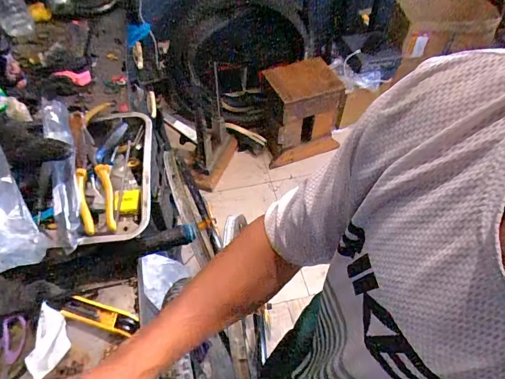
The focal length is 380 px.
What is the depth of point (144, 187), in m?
0.66
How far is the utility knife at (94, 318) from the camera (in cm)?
60.0
